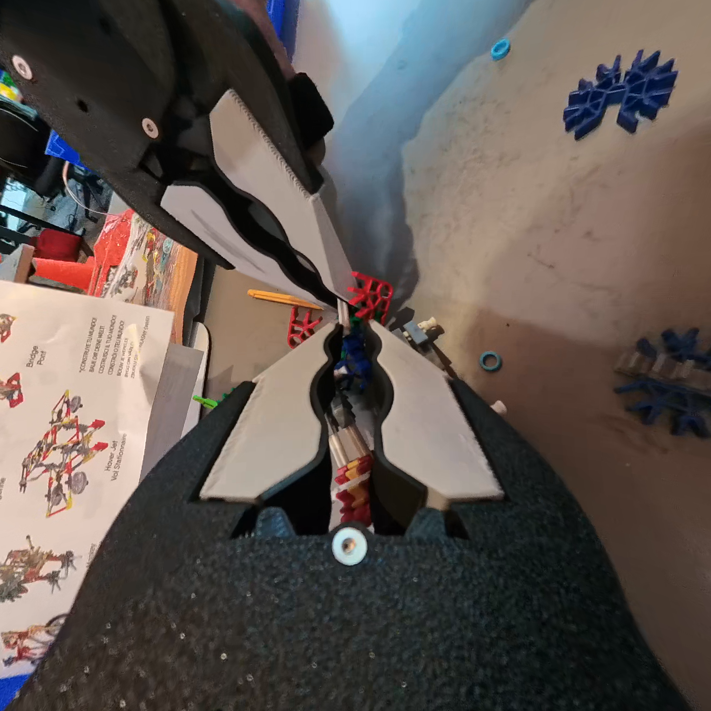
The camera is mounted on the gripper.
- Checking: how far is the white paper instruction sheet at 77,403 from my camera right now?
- 13.6 cm
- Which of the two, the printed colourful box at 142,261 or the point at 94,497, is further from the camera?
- the printed colourful box at 142,261
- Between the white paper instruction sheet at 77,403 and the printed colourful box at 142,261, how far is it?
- 31.0 cm
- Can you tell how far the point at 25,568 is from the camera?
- 12.6 cm
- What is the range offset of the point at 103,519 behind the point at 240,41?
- 4.3 cm
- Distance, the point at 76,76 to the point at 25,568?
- 19.2 cm
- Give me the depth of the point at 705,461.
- 10.2 cm
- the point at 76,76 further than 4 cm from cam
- yes
